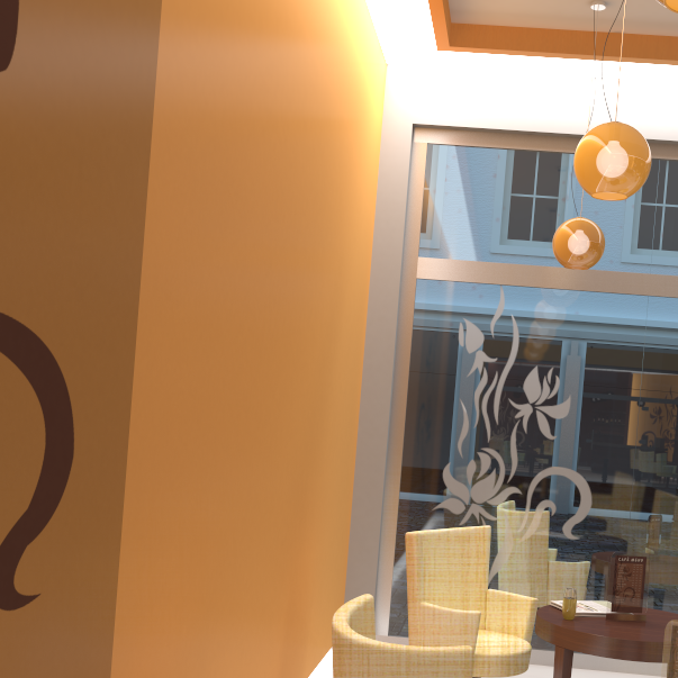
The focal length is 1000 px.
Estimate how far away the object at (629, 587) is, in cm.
485.2
